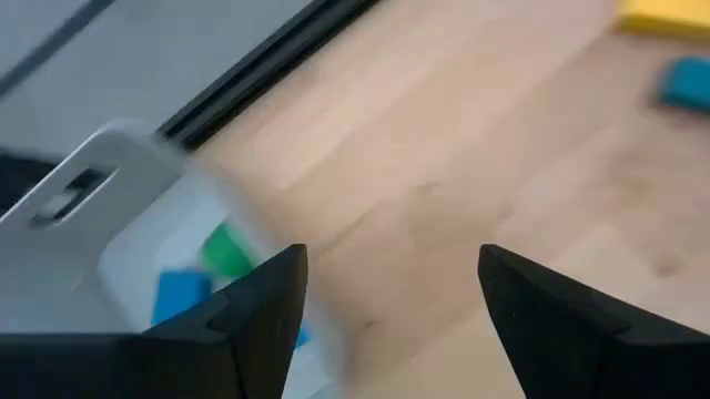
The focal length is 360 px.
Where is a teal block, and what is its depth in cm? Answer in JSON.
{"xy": [686, 82], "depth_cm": 20.6}
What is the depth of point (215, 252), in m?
0.221
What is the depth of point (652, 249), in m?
0.215
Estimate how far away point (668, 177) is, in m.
0.216
